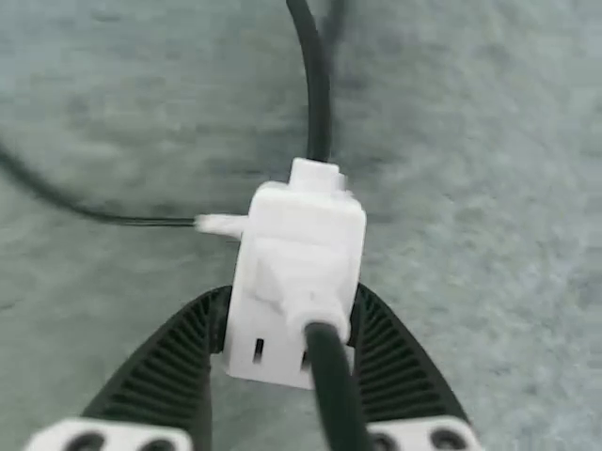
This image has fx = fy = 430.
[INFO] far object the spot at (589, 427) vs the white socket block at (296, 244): the spot at (589, 427)
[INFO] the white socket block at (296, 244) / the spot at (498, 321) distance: 0.145 metres
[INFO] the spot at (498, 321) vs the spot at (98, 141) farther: the spot at (498, 321)
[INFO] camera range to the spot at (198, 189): 0.182 metres
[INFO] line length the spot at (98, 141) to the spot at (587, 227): 0.232 metres
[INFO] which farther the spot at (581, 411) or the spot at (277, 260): the spot at (581, 411)
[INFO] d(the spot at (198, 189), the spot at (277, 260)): 0.082 metres
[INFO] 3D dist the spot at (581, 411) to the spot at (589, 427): 0.012 metres
